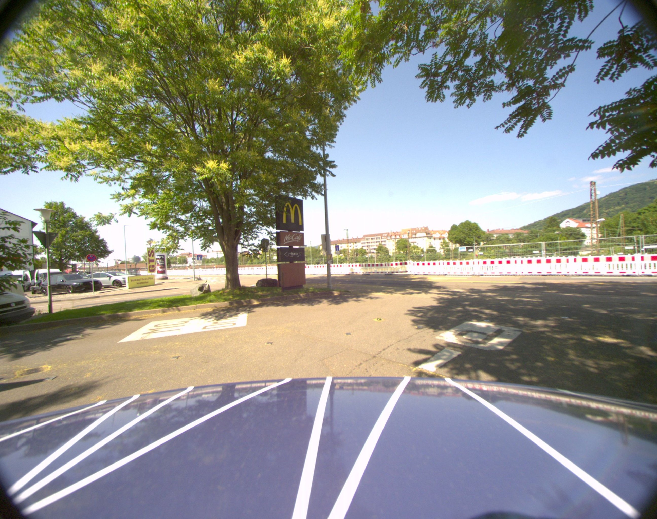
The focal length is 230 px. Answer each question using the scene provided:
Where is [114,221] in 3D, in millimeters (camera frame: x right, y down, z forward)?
(-9759, -1829, 10469)

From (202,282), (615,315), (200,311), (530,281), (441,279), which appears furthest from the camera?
(202,282)

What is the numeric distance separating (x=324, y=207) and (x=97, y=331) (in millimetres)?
8682

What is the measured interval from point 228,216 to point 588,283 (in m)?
16.3

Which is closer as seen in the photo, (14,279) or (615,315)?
(615,315)

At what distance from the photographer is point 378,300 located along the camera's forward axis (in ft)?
28.4

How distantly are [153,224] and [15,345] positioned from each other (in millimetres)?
8241

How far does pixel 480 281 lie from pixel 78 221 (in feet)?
254

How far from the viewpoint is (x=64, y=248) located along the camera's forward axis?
51688mm

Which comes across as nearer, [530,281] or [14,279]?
[14,279]

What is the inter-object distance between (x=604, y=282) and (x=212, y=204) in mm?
17399

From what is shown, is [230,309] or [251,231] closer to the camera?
[230,309]

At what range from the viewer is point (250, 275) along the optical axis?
31.2 m

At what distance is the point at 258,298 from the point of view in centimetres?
879

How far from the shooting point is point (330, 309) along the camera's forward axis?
755 centimetres

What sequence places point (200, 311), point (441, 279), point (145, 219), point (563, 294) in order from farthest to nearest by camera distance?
point (441, 279), point (145, 219), point (563, 294), point (200, 311)

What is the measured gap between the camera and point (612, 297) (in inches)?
310

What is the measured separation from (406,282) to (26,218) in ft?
242

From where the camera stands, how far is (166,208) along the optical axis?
9.47 m

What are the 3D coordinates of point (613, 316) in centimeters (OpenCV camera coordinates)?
(658, 125, 535)

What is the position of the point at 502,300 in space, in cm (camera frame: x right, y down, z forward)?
(589, 131, 788)

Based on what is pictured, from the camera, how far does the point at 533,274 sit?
13.4 metres

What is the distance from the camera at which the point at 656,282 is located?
9.63 meters
